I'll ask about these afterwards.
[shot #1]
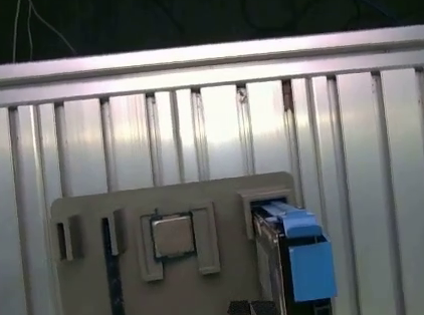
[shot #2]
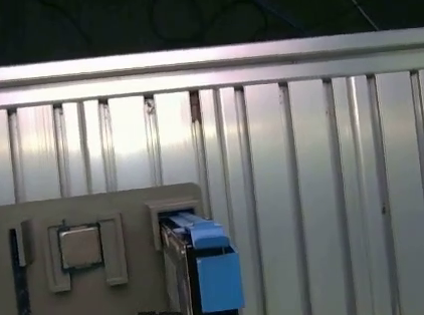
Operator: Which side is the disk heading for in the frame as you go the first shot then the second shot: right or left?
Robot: left
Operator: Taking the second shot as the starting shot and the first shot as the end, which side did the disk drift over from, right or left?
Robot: left
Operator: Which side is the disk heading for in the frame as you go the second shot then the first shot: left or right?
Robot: right
